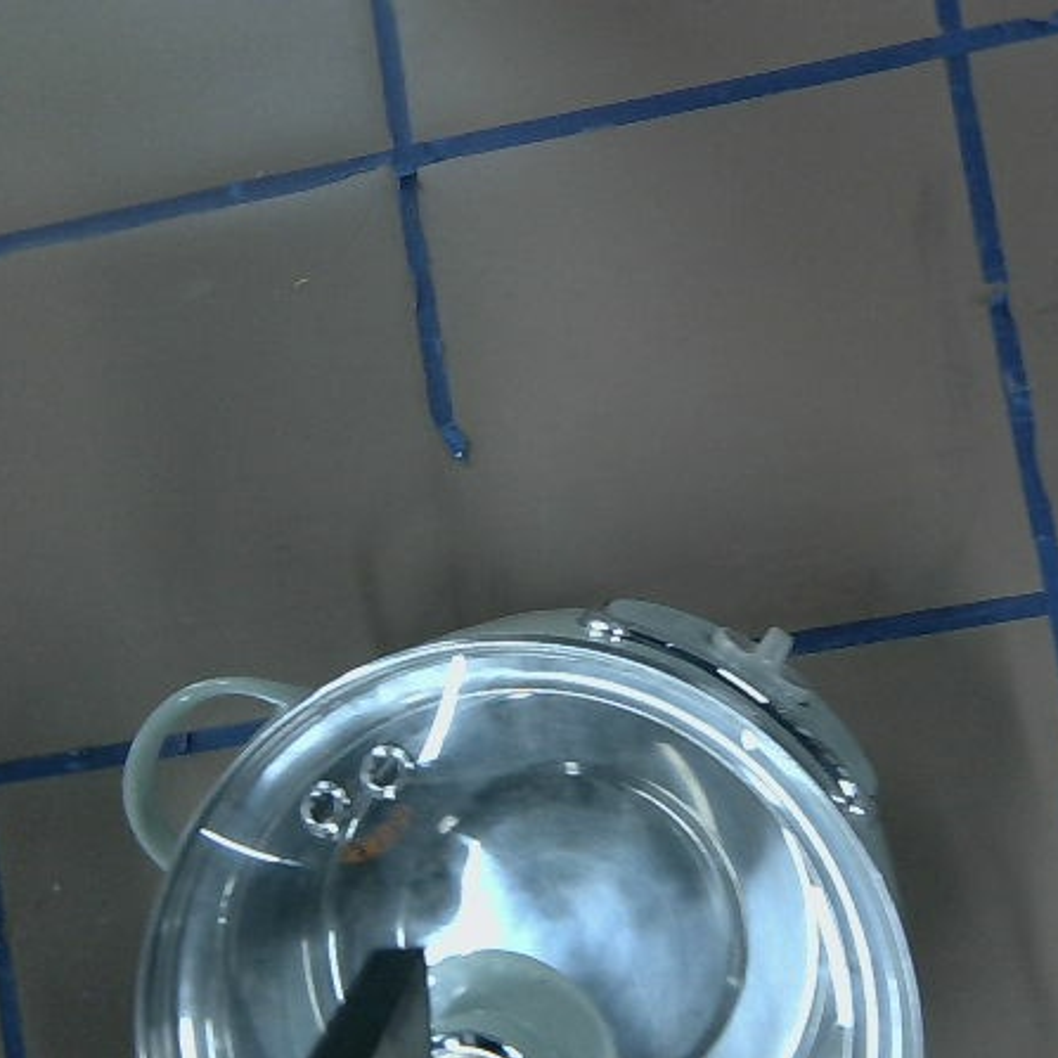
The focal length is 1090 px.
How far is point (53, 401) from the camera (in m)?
0.49
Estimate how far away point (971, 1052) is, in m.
0.45
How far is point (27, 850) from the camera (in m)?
0.49
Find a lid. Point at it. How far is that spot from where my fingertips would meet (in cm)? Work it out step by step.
Where the fingertips would meet: pixel (758, 972), depth ≈ 16.0 cm
Lid: pixel (571, 810), depth ≈ 42.7 cm
Forward = object depth - fingertip depth = 42.7 - 16.0 = 26.7 cm
Right of the fingertips ≈ -5.5 cm
Down from the fingertips ≈ 3.8 cm
Distance = sqrt(forward^2 + right^2 + down^2) = sqrt(26.7^2 + (-5.5)^2 + 3.8^2) = 27.5 cm
